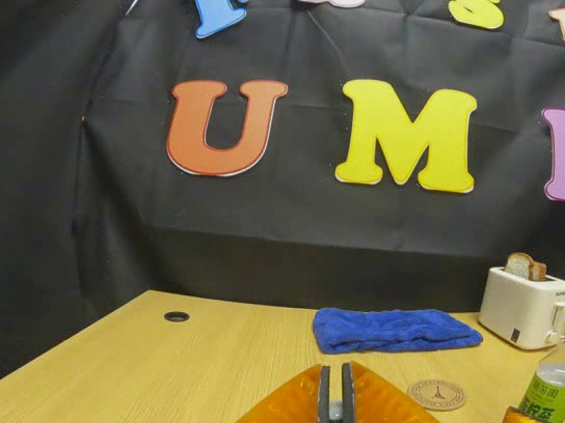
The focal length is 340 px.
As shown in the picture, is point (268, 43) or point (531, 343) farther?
point (268, 43)

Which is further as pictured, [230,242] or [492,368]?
[230,242]

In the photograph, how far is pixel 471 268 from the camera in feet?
2.218

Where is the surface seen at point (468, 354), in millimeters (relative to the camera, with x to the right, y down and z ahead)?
(333, 297, 484)

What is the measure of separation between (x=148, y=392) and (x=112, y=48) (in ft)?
3.283

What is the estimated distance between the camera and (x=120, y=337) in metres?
0.508

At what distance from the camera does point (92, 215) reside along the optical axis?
790 mm

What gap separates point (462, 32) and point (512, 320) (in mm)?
872

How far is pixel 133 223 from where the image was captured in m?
0.786

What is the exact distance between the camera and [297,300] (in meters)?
0.749

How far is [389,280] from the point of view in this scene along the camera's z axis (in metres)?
0.711

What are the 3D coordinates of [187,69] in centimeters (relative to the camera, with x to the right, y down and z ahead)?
(-27.5, -44.3, 82.0)

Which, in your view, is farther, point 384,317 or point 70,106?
point 70,106

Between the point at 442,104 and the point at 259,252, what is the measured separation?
60.3 centimetres

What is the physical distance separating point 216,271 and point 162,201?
23.4cm

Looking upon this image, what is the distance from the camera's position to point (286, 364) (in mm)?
477

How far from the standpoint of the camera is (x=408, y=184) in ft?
2.349
